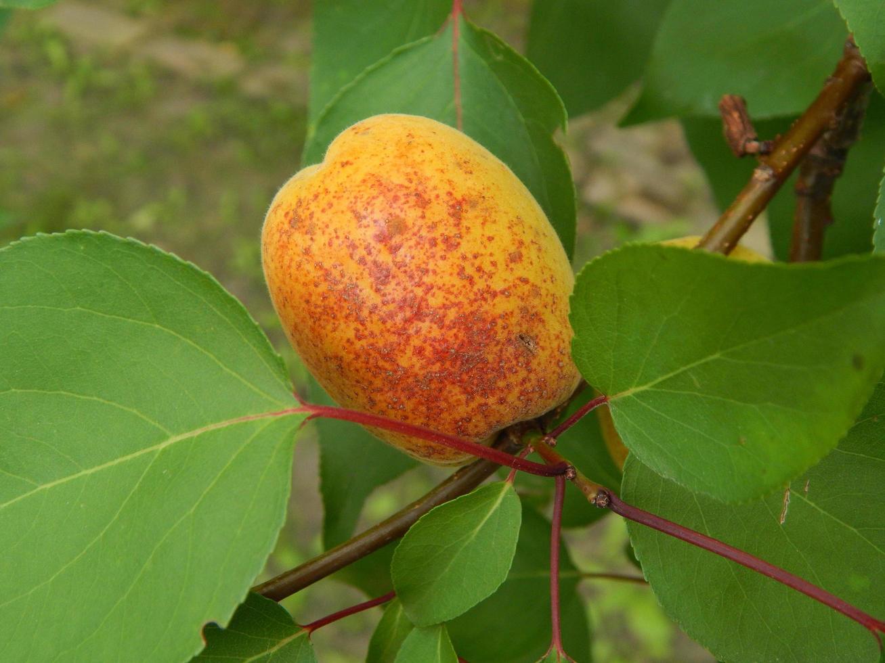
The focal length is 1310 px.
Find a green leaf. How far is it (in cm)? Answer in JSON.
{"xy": [484, 109], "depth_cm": 21.4}
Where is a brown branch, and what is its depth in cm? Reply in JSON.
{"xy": [385, 528], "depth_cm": 18.2}
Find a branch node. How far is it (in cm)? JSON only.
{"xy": [741, 128], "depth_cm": 20.5}
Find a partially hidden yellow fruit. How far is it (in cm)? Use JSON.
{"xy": [421, 282], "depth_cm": 17.0}
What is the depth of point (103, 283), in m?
0.17
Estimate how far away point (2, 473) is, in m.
0.16
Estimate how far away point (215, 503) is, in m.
0.16
